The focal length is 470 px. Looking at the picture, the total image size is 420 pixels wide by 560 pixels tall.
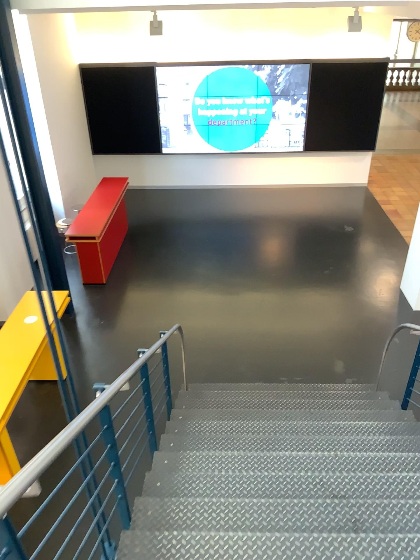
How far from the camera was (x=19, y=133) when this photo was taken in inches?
54.7

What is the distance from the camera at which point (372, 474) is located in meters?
2.89

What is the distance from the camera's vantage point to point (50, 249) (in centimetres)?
157

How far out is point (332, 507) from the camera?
250 centimetres

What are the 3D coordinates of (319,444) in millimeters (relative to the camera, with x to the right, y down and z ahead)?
(803, 1238, 3393)

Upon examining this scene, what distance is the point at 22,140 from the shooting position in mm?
1405

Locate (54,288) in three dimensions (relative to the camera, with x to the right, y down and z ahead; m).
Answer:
(-0.53, 0.05, 1.61)

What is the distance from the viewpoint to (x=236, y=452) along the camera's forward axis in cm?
325

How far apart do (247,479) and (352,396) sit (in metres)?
2.14

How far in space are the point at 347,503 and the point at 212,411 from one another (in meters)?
1.80

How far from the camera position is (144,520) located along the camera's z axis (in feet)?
7.65

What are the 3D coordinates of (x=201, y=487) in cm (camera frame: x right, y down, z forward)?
(-5, 125, 272)

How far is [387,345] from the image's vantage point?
466cm

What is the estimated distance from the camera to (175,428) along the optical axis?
3.74 meters
